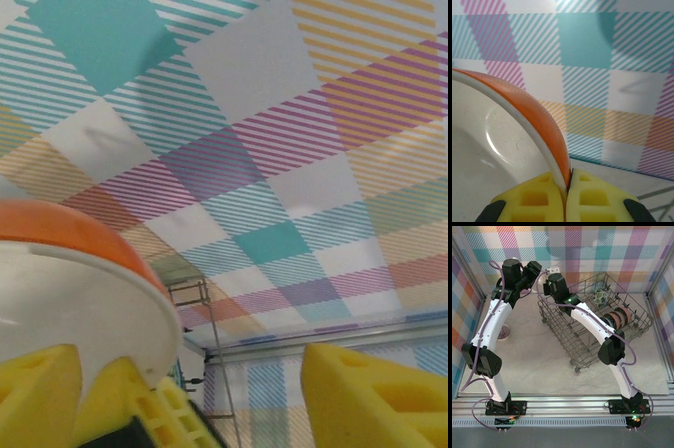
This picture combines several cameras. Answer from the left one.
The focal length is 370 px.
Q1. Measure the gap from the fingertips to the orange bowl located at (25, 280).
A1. 0.100 m

